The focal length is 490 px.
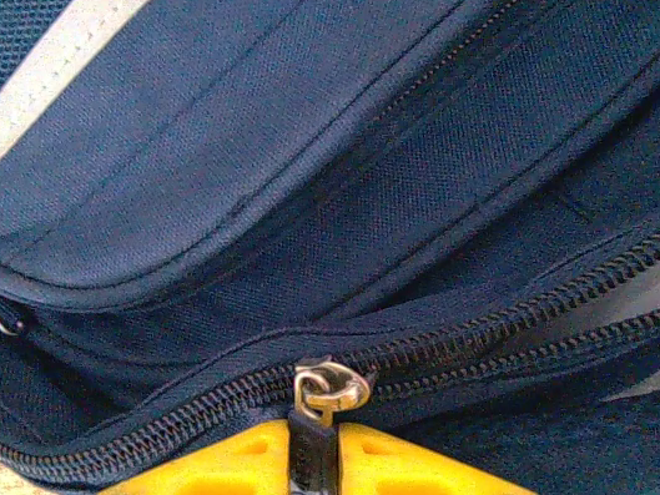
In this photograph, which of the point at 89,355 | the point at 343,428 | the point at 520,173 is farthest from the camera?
the point at 89,355

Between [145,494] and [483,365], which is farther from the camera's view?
[483,365]

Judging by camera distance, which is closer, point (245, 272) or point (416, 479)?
point (416, 479)

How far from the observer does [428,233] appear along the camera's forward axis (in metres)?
0.107

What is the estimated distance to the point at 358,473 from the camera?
69 millimetres

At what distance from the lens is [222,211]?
0.106 m

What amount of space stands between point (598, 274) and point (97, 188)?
10.7cm

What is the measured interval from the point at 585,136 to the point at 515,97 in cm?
1.7

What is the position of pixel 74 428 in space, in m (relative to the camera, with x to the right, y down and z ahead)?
(-0.067, 0.048, 0.125)

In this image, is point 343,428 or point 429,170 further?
point 429,170

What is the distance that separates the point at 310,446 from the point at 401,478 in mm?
20

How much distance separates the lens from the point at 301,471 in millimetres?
87

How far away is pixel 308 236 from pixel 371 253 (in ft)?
0.048

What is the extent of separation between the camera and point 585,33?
0.337ft

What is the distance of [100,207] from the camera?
113 millimetres

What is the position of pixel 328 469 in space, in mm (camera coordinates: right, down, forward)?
(0, 39, 85)

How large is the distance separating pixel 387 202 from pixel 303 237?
20 millimetres

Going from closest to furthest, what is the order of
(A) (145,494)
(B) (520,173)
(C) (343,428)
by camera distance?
(A) (145,494)
(C) (343,428)
(B) (520,173)

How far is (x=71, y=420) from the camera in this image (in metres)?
0.126

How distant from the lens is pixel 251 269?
0.374ft

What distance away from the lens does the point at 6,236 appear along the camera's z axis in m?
0.118

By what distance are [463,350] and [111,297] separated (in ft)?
0.258

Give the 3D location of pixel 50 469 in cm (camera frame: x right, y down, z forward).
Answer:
(-6.0, 4.8, 10.2)
